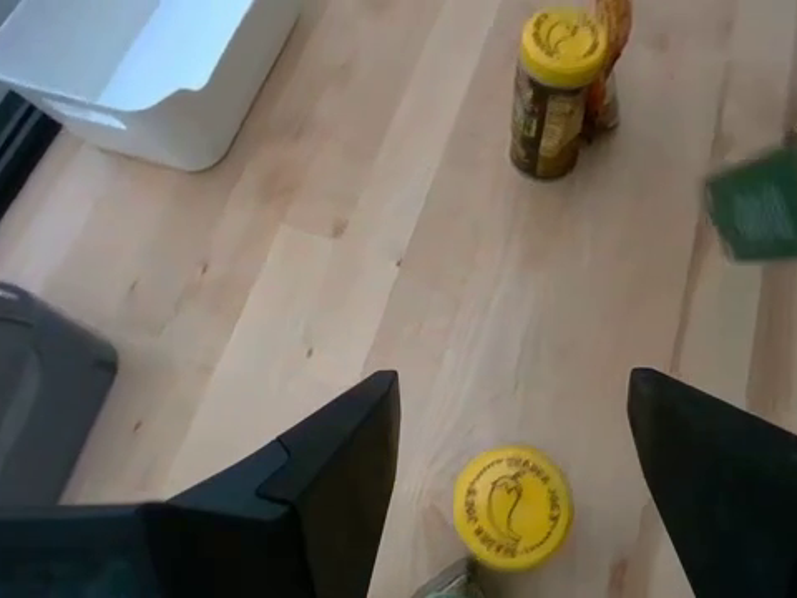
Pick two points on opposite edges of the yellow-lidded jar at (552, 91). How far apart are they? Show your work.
Real size ~ 4.1 cm
Opposite edges: (516, 87), (585, 96)
Size in the image = sqrt((585 - 516)**2 + (96 - 87)**2) = 70 px
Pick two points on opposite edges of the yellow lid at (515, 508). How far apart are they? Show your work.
Real size ~ 4.7 cm
Opposite edges: (455, 508), (572, 508)
Size in the image = 572 - 455 = 117 px
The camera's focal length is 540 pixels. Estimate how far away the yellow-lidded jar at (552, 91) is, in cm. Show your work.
Distance from the camera = focal length * real size / size in the image = 540 * 4.1 / 70 = 31.6 cm
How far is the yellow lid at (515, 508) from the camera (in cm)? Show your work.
Distance from the camera = focal length * real size / size in the image = 540 * 4.7 / 117 = 21.7 cm
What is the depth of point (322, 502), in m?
0.067
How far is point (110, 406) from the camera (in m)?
0.347
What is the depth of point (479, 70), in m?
0.424
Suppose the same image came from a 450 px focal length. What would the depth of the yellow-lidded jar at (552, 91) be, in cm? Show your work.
Distance from the camera = focal length * real size / size in the image = 450 * 4.1 / 70 = 26.4 cm
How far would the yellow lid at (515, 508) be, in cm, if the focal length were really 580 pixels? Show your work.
Distance from the camera = focal length * real size / size in the image = 580 * 4.7 / 117 = 23.3 cm
